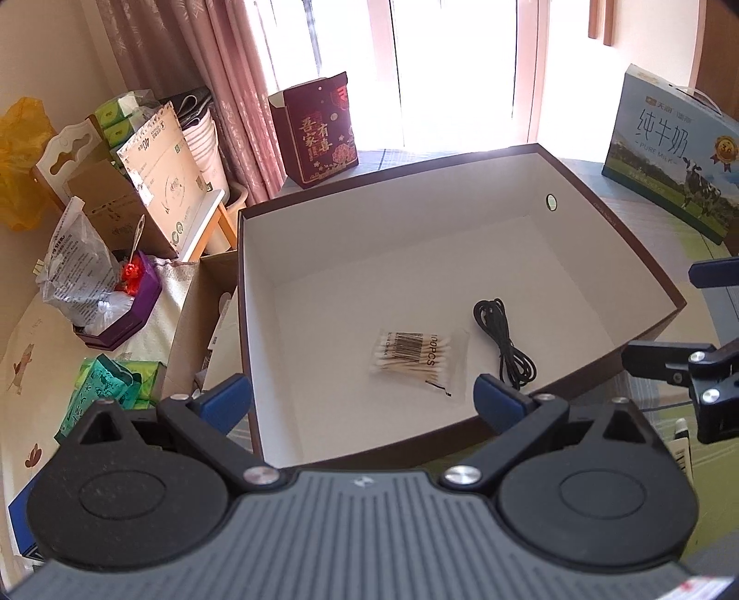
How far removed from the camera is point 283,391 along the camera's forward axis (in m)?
0.301

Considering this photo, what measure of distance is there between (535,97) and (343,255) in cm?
150.6

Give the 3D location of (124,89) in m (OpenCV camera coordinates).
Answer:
(-1.205, -1.032, 1.188)

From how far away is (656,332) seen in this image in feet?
0.650

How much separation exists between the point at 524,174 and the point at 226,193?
1399mm

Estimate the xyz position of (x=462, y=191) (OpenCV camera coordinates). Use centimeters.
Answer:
(11.3, -11.7, 37.1)

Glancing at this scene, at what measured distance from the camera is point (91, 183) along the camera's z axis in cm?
72.4

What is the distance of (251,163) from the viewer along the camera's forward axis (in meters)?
1.463

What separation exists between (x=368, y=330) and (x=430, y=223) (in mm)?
148

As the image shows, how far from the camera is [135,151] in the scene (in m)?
0.762

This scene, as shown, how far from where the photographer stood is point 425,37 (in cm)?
119.7

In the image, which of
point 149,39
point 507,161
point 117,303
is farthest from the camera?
point 149,39

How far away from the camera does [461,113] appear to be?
1.489 meters

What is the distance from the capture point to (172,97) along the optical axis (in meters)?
1.166

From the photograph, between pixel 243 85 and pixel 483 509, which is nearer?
pixel 483 509

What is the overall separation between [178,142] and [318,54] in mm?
801

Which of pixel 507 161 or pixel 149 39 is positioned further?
pixel 149 39

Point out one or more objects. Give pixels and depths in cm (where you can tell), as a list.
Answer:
- red gift box (319, 129): 45.7 cm
- blue-green milk carton (674, 153)
- coiled black cable (505, 341)
- large box (462, 175): 35.2 cm
